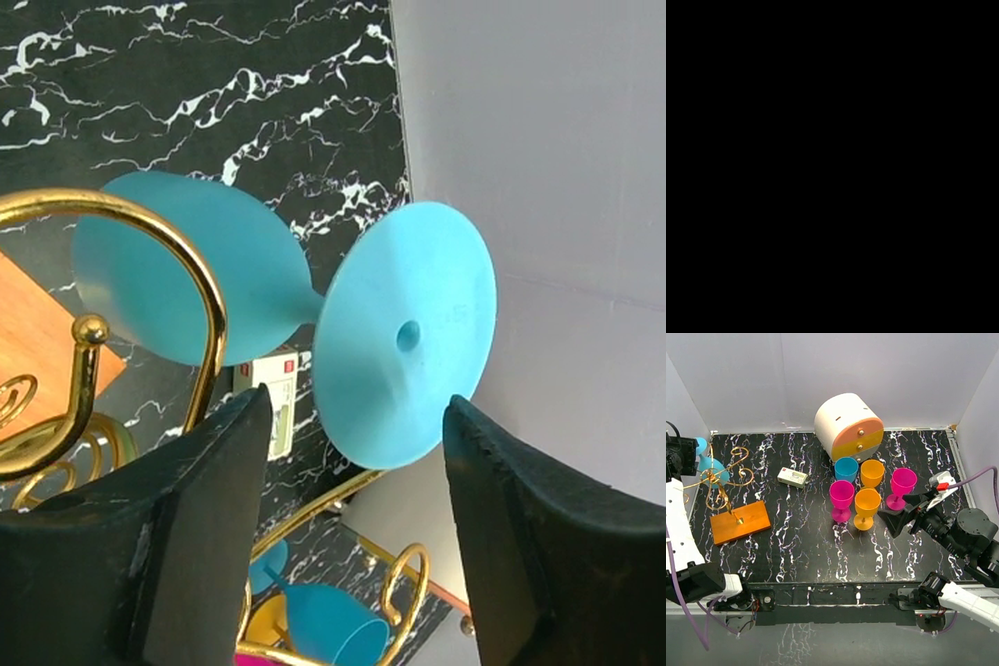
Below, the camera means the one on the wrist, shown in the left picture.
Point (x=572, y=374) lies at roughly 64.3 centimetres from the camera.
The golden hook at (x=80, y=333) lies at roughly 8.9 centimetres from the camera.
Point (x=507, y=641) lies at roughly 8.5 centimetres from the camera.
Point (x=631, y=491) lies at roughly 66.5 centimetres from the camera.
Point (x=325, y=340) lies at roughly 12.5 centimetres from the camera.
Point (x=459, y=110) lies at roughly 58.2 centimetres from the camera.
